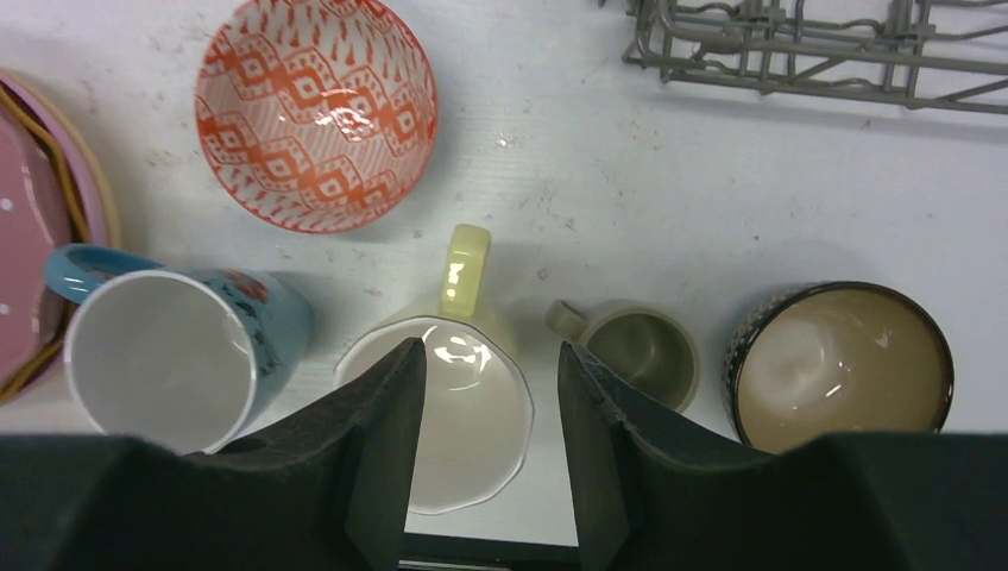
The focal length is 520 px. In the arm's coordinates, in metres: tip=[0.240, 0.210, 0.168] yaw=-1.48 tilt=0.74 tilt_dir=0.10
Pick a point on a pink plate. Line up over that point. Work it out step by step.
Pink plate: at (32, 207)
Going straight down, the gripper lands at: (497, 277)
Error right in the picture ≈ -0.227 m
Error up in the picture ≈ 0.042 m
Picture right, in the arm's axes = (cos(yaw), sin(yaw)) = (cos(-1.48), sin(-1.48)) = (0.091, -0.996)
Picture up, in the arm's axes = (-sin(yaw), cos(yaw)) = (0.996, 0.091)
Move = error right * picture right + error up * picture up = -0.227 * (0.091, -0.996) + 0.042 * (0.996, 0.091) = (0.021, 0.230) m
Target = tip + move = (0.240, 0.210) + (0.021, 0.230) = (0.261, 0.440) m
Length of the move = sqrt(0.021^2 + 0.230^2) = 0.231 m
Lined up to begin with (within 0.02 m)? 0.231 >= 0.02, so no
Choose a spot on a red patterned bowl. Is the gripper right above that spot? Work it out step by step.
Red patterned bowl: at (316, 94)
Going straight down, the gripper lands at: (497, 277)
Error right in the picture ≈ -0.102 m
Error up in the picture ≈ 0.105 m
Picture right, in the arm's axes = (cos(yaw), sin(yaw)) = (cos(-1.48), sin(-1.48)) = (0.091, -0.996)
Picture up, in the arm's axes = (-sin(yaw), cos(yaw)) = (0.996, 0.091)
Move = error right * picture right + error up * picture up = -0.102 * (0.091, -0.996) + 0.105 * (0.996, 0.091) = (0.095, 0.111) m
Target = tip + move = (0.240, 0.210) + (0.095, 0.111) = (0.335, 0.321) m
Length of the move = sqrt(0.095^2 + 0.111^2) = 0.146 m
Lined up (within 0.02 m)? 0.146 >= 0.02, so no
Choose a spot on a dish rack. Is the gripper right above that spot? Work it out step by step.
Dish rack: at (768, 50)
Going straight down, the gripper lands at: (497, 277)
Error right in the picture ≈ 0.153 m
Error up in the picture ≈ 0.131 m
Picture right, in the arm's axes = (cos(yaw), sin(yaw)) = (cos(-1.48), sin(-1.48)) = (0.091, -0.996)
Picture up, in the arm's axes = (-sin(yaw), cos(yaw)) = (0.996, 0.091)
Move = error right * picture right + error up * picture up = 0.153 * (0.091, -0.996) + 0.131 * (0.996, 0.091) = (0.144, -0.140) m
Target = tip + move = (0.240, 0.210) + (0.144, -0.140) = (0.384, 0.070) m
Length of the move = sqrt(0.144^2 + (-0.140)^2) = 0.201 m
Lined up (within 0.02 m)? 0.201 >= 0.02, so no
